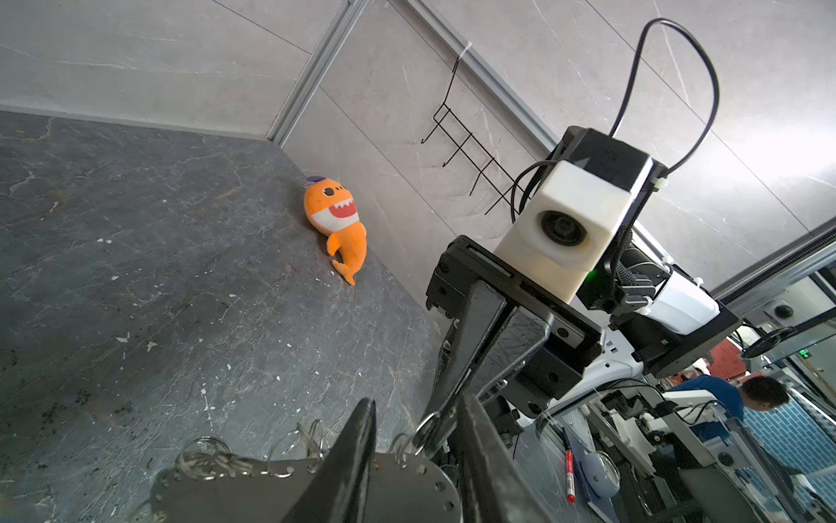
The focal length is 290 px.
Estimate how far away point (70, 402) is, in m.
0.25
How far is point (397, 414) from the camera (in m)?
0.49
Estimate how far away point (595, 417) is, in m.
1.10
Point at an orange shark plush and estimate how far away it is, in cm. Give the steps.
Location: (329, 202)
Opposite edges: (313, 176), (361, 266)
Span in pixels = √((361 - 313)² + (266 - 176)²) = 102 px
Physical span ≈ 21.3 cm
Depth = focal length × physical span / span in pixels = 290 × 21.3 / 102 = 60.6 cm
